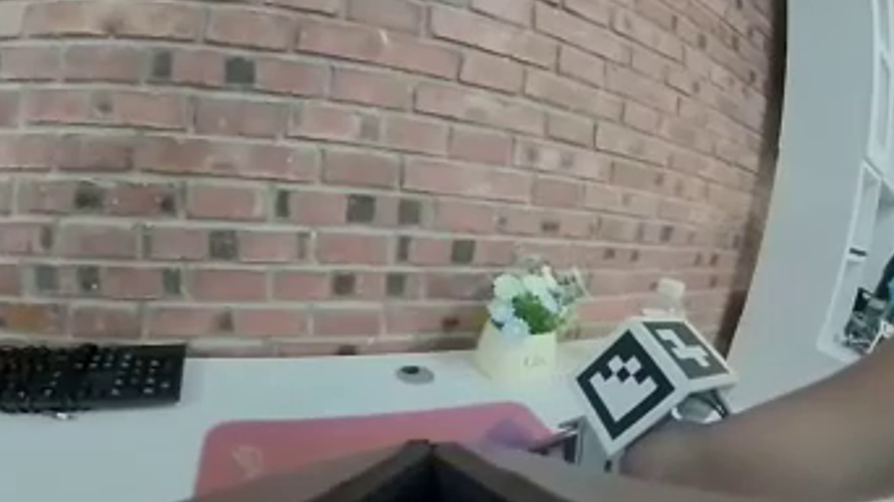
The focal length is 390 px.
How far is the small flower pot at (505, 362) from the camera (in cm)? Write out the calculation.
Real span ~ 12.1 cm
Edge pixels: (477, 354), (555, 354)
Span in the image = 555 - 477 = 78 px
Distance from the camera = focal length * real span / span in the image = 390 * 12.1 / 78 = 60.5 cm
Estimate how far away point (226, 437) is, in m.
0.371
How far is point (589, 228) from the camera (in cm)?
74.9
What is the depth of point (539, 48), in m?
0.613
